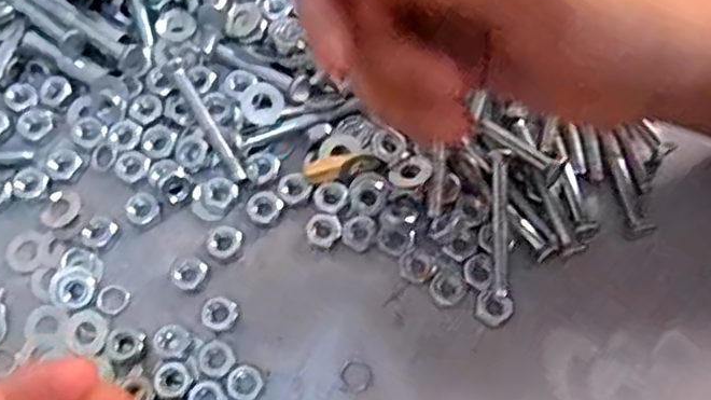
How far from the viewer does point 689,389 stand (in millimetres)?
244

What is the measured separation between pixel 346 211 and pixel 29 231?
122mm

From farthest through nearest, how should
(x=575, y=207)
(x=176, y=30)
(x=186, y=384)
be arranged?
1. (x=176, y=30)
2. (x=575, y=207)
3. (x=186, y=384)

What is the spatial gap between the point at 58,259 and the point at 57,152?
0.044 m

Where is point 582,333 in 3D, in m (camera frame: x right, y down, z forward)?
(0.084, 0.050, 0.252)

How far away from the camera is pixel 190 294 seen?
0.845 feet

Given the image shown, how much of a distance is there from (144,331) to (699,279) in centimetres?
21.0

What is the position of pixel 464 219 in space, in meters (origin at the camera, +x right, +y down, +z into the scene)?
(0.042, 0.008, 0.264)

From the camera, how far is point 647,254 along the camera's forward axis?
0.263 meters

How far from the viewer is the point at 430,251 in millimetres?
261

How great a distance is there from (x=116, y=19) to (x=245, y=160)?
0.281ft

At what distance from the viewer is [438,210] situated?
0.862 feet

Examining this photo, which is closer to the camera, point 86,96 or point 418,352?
point 418,352

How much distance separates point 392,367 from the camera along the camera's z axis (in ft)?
0.807

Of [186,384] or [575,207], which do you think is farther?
[575,207]

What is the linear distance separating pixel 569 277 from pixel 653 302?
0.109 feet

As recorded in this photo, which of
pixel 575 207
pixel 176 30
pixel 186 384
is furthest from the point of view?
pixel 176 30

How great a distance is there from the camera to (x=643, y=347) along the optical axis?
0.821ft

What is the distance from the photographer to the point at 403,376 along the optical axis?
24.5cm

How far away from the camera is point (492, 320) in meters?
0.250

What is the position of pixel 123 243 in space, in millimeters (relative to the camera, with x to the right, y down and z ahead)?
(-90, 17, 272)

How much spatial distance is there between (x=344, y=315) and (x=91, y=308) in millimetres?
93
